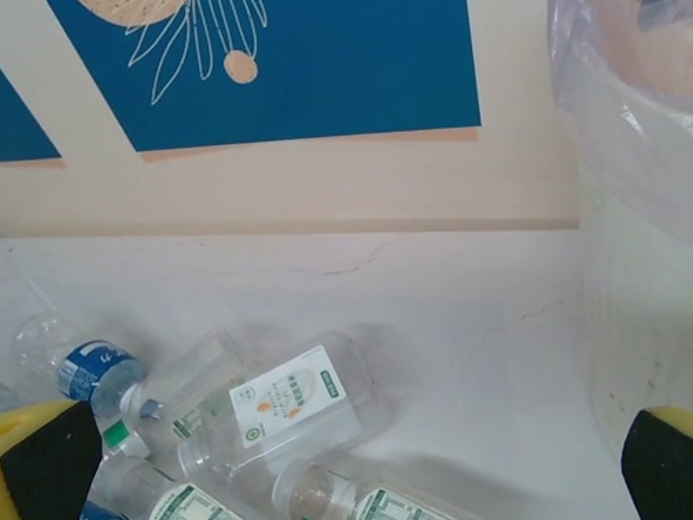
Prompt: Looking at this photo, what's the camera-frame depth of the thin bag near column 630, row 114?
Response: 17.3 cm

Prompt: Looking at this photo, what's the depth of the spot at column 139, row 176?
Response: 68.3 cm

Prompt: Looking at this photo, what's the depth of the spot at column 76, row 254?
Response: 76.3 cm

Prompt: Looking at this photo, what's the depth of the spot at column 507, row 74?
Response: 45.6 cm

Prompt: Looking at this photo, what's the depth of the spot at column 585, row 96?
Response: 19.5 cm

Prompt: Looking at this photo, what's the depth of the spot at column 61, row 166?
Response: 71.5 cm

